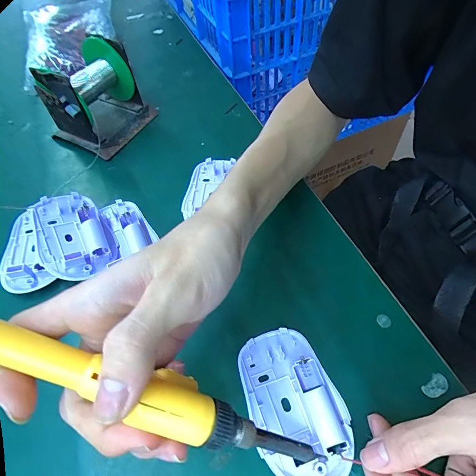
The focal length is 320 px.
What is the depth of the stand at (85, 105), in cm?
36.2
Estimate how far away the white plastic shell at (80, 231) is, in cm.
28.8
